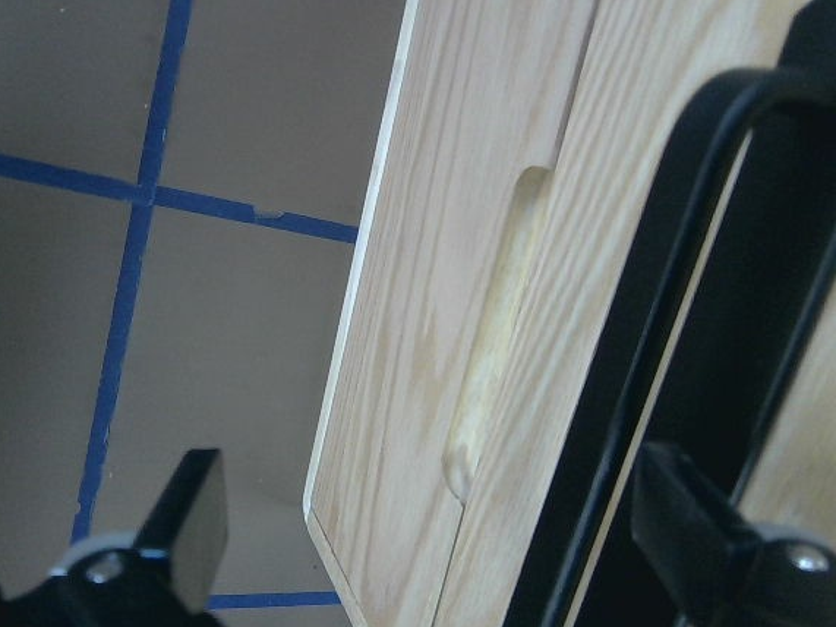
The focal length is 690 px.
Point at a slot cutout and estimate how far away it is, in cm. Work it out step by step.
Position in the image: (494, 347)
Edges: (452, 491), (539, 167)
Size in the image = sqrt((539 - 452)^2 + (491 - 167)^2) = 335 px
Real size ≈ 12.1 cm
Depth = focal length * real size / size in the image = 690 * 12.1 / 335 = 24.9 cm
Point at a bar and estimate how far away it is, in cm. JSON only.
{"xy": [642, 330], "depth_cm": 12.6}
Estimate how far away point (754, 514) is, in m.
0.142
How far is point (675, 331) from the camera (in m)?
0.138
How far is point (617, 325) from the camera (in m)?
0.133
